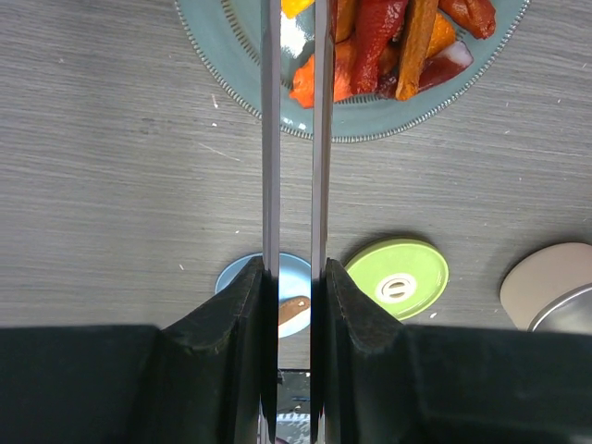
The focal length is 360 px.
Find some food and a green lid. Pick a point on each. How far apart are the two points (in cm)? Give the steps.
Food: pixel (410, 62), depth ~ 20.8 cm
Green lid: pixel (401, 273), depth ~ 36.9 cm
Offset in the image plane ~ 14.9 cm
Depth offset = 36.9 - 20.8 = 16.1 cm
Total distance = sqrt(offset in the image plane**2 + depth offset**2) = sqrt(14.9**2 + 16.1**2) = 21.9 cm
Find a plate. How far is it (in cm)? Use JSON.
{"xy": [223, 28], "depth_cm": 21.8}
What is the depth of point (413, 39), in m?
0.200
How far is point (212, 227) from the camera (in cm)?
32.6
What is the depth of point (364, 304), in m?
0.095
